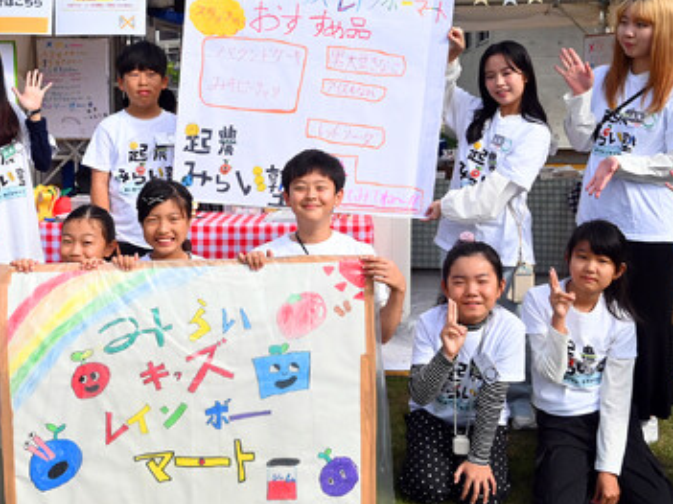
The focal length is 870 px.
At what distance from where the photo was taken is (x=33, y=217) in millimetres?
3699

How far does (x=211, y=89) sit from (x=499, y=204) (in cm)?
126

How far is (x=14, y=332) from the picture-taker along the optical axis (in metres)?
2.79

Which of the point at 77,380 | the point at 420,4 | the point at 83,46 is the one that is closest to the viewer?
the point at 77,380

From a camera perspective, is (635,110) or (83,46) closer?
(635,110)

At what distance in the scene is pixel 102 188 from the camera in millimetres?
3592

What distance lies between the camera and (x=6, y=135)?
3580 mm

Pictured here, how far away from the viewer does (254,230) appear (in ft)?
13.8

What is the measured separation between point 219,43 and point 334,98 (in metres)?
0.54

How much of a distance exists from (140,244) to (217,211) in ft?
4.20

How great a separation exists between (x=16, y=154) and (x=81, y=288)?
1122 mm

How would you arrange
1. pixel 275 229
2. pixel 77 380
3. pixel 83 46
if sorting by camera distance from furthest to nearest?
pixel 83 46, pixel 275 229, pixel 77 380

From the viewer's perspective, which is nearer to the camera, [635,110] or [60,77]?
[635,110]

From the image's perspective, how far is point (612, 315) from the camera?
3.18 meters

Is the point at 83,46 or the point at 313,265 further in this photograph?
the point at 83,46

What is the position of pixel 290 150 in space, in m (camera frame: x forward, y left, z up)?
(3.51, 0.19, 0.41)

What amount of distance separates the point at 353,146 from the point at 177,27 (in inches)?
174

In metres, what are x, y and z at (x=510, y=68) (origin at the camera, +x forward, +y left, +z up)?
(3.49, -0.70, 0.74)

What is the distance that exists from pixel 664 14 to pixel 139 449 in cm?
256

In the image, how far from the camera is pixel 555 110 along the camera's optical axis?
43.2 feet

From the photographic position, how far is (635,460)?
10.3 ft

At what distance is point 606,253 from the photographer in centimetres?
309

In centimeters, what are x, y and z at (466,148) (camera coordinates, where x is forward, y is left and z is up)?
(373, -56, 45)
